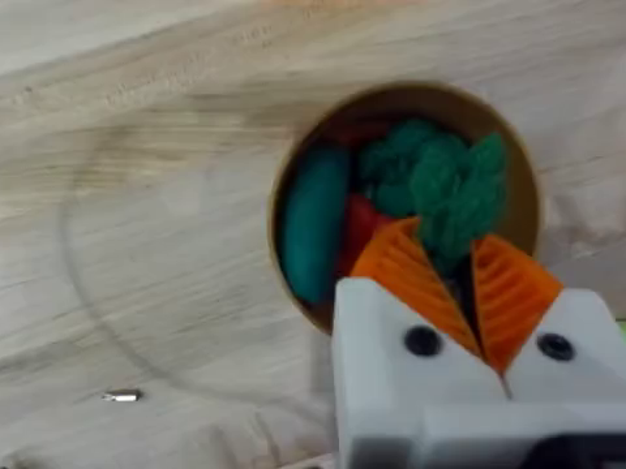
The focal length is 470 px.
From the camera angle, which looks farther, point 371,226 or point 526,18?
point 526,18

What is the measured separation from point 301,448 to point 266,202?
0.577ft

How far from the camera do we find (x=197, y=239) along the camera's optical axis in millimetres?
336

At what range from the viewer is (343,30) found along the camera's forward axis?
0.343 meters

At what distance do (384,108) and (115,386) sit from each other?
0.852 feet

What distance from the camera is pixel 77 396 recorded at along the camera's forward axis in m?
0.332

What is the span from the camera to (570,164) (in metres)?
0.343

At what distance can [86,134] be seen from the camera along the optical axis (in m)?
0.338

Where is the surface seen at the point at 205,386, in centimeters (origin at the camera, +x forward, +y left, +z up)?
(33.4, 7.5, -10.7)

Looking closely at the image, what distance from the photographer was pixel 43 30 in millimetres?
340

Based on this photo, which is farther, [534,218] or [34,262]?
[34,262]

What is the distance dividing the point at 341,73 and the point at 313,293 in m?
0.176

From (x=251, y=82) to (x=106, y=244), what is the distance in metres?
0.153

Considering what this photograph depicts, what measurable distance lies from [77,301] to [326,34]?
258mm

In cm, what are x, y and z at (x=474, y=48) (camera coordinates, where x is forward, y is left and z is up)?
(34.4, -11.7, 13.4)

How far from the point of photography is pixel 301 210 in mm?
249

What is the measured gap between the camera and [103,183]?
1.104ft

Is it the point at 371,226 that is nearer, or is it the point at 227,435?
the point at 371,226

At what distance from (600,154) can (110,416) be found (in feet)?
1.302

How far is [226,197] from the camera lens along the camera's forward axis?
0.337 metres

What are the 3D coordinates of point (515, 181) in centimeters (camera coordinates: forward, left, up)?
(25.8, -11.1, 2.9)
